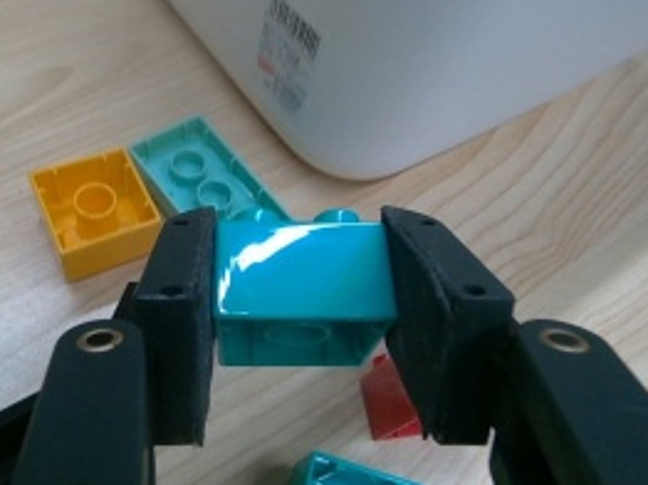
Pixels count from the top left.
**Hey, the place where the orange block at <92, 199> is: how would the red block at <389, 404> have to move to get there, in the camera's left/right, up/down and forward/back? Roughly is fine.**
Left 90 mm; up 61 mm; forward 12 mm

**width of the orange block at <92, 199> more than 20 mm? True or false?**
True

